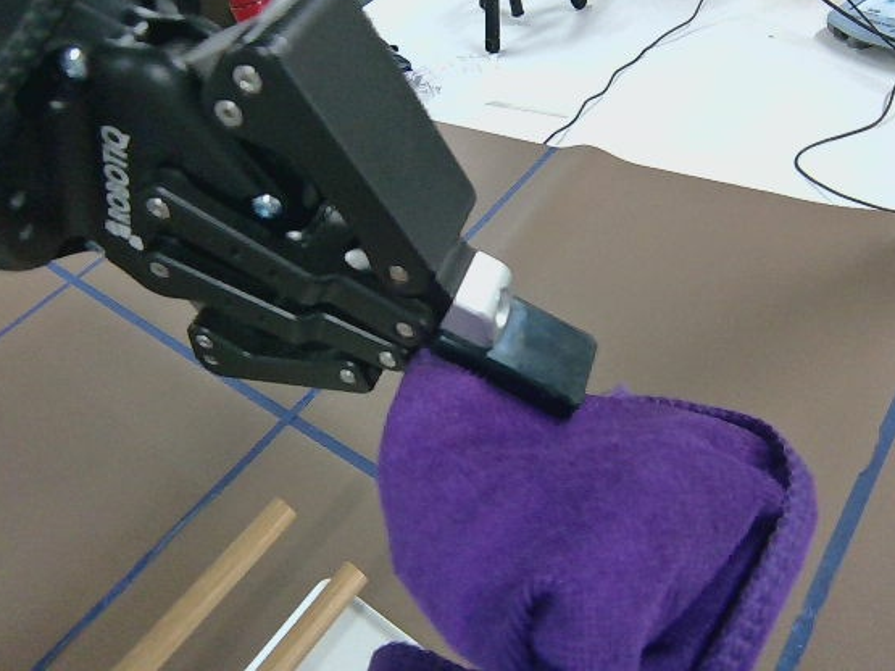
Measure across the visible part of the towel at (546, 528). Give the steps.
Actual size ≈ 9.0 cm
Opposite edges: (381, 497), (798, 576)
Apparent size = √((798 - 381)² + (576 - 497)²) = 424 px
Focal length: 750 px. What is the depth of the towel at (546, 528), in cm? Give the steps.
Depth = focal length · actual size / apparent size = 750 · 9.0 / 424 = 15.9 cm
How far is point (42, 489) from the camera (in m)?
0.628
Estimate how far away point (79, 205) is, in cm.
18.2
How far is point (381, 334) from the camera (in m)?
0.183
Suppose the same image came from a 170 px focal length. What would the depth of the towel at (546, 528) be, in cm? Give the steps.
Depth = focal length · actual size / apparent size = 170 · 9.0 / 424 = 3.6 cm
